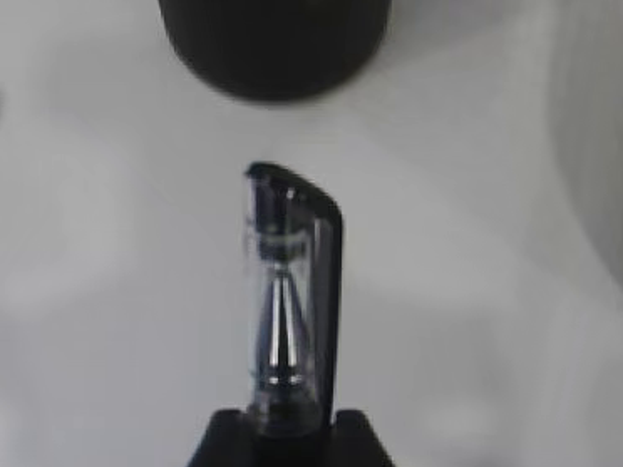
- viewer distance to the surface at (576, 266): 261 mm
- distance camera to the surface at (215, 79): 275 mm
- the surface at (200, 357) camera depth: 250 mm
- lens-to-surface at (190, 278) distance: 258 mm
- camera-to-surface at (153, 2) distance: 291 mm
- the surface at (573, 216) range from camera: 267 mm
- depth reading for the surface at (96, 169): 270 mm
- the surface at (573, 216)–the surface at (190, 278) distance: 124 mm
